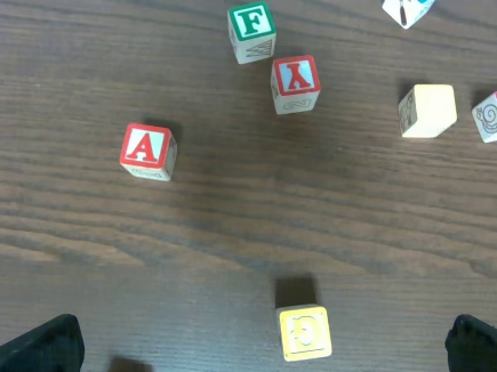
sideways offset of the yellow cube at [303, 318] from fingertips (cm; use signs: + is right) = 2.7
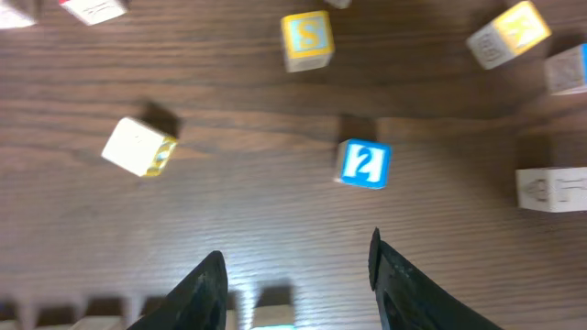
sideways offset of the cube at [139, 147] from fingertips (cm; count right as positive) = -10.0
